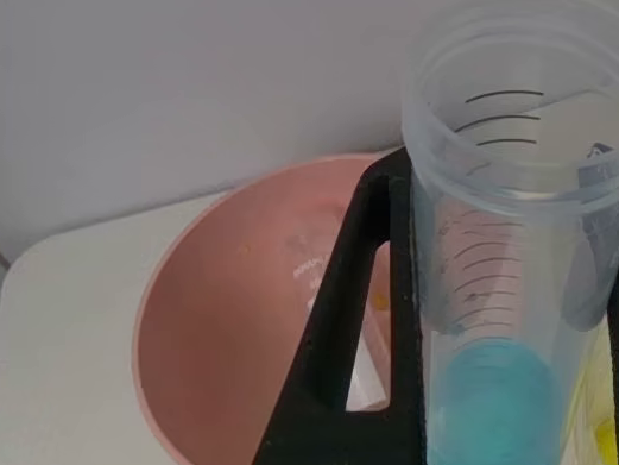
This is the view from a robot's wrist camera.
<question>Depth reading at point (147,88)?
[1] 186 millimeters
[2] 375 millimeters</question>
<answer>[2] 375 millimeters</answer>
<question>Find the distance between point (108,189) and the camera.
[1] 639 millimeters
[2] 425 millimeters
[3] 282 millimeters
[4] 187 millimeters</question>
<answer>[2] 425 millimeters</answer>
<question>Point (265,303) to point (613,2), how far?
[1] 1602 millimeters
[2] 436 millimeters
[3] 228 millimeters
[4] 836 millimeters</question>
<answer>[3] 228 millimeters</answer>
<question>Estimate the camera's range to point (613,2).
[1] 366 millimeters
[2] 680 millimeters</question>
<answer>[1] 366 millimeters</answer>
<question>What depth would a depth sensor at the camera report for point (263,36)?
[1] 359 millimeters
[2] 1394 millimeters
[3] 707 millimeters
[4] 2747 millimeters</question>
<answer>[1] 359 millimeters</answer>
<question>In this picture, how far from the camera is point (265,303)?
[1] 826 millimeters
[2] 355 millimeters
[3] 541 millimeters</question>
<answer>[2] 355 millimeters</answer>
